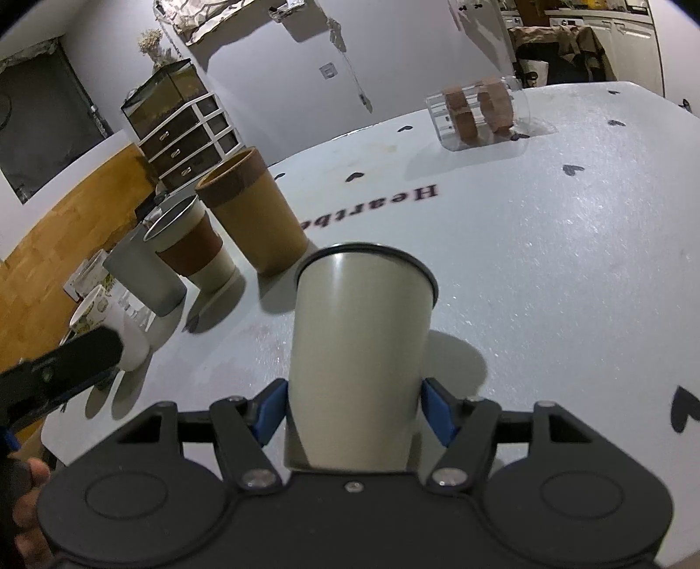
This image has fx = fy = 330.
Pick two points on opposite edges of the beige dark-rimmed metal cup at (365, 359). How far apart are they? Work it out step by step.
True span ≈ 5.1 cm
Endpoints: (291, 353), (422, 364)
Apparent span = √((422 - 291)² + (364 - 353)²) = 131 px
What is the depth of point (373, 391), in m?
0.109
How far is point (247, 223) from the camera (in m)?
0.281
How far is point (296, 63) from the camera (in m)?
0.926
